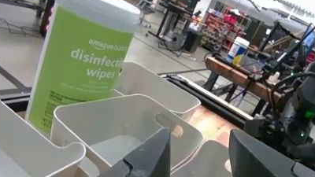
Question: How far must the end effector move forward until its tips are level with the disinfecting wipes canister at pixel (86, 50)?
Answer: 21.5 centimetres

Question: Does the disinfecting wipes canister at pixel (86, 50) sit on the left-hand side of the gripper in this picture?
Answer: yes

